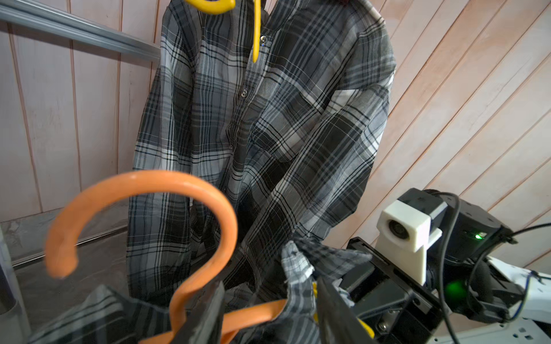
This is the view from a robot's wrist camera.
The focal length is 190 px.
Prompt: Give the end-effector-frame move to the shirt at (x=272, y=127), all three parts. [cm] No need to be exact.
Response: I'd say 0 cm to the right, 1 cm up and 27 cm forward.

